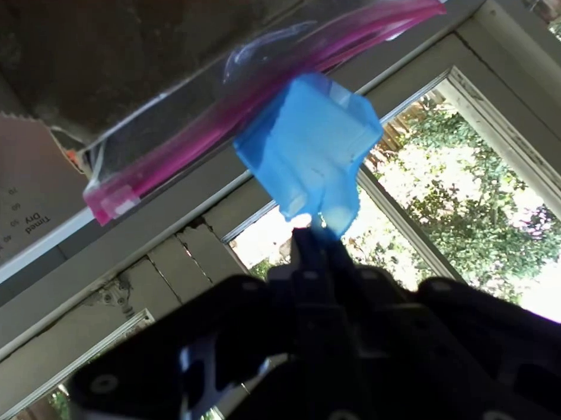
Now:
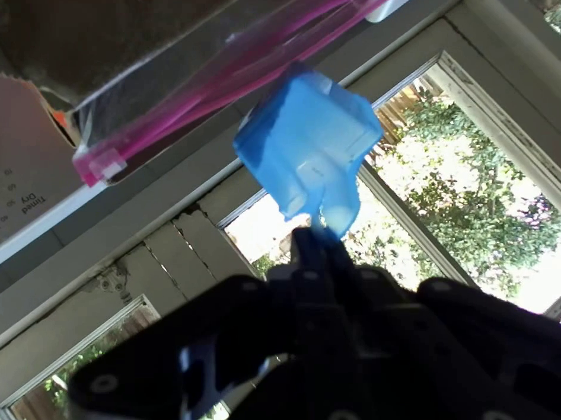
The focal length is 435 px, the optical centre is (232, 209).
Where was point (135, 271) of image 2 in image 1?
[138, 285]
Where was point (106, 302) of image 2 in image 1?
[108, 316]
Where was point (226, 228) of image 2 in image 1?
[230, 243]
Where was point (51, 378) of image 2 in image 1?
[55, 390]
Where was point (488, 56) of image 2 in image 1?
[498, 72]
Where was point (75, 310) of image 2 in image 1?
[76, 324]
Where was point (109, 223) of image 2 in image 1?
[113, 236]
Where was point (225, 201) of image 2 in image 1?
[230, 214]
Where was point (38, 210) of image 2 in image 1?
[42, 230]
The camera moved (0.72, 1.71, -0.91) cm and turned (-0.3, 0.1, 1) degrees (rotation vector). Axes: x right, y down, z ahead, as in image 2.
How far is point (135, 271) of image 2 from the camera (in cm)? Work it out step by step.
Same point in image 1: (138, 285)
Lens distortion: small
With the camera's turn undone = (138, 285) rotated by (0.3, -0.1, -1) degrees = (139, 284)
Shift in y = 284 - 271 = 13 px
Pixels from centre = 284 - 209 = 75 px
Depth = (focal length * move down - pixels from centre * move ahead) / shift = (435 * 1.71 - 75 * (-0.91)) / 13 = (743.85 - (-68.25)) / 13 = 812.1 / 13 = 62.5 cm
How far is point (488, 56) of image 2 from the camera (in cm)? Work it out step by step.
Same point in image 1: (498, 72)
Lens distortion: small
With the camera's turn undone = (498, 72) rotated by (0.3, -0.1, -1) degrees = (495, 65)
Shift in y = 65 - 56 = 9 px, too small to triangulate
Depth by eye ~ 72.5 cm
